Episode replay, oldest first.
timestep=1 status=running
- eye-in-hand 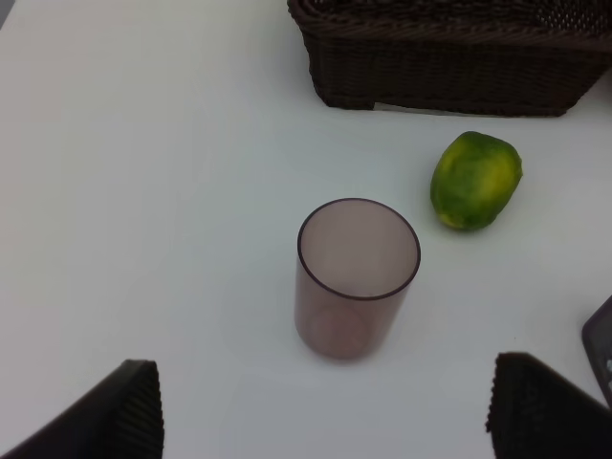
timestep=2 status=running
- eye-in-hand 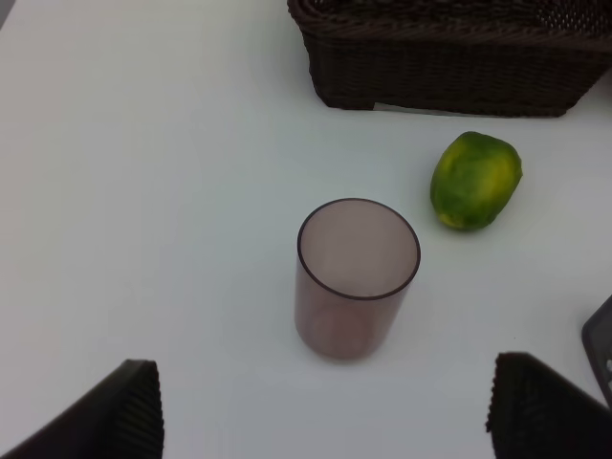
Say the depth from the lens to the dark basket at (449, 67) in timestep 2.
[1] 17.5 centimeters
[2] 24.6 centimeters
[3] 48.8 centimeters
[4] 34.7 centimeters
[3] 48.8 centimeters
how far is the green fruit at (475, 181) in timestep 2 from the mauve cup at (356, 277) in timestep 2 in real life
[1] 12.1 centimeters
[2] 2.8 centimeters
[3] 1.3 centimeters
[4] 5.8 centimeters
[1] 12.1 centimeters
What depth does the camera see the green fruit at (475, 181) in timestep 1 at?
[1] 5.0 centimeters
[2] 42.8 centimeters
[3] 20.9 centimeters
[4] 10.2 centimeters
[2] 42.8 centimeters
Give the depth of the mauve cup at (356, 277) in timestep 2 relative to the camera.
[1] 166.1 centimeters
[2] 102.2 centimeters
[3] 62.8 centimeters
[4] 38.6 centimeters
[4] 38.6 centimeters
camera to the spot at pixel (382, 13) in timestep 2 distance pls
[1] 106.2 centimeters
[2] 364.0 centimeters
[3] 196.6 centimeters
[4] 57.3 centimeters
[4] 57.3 centimeters
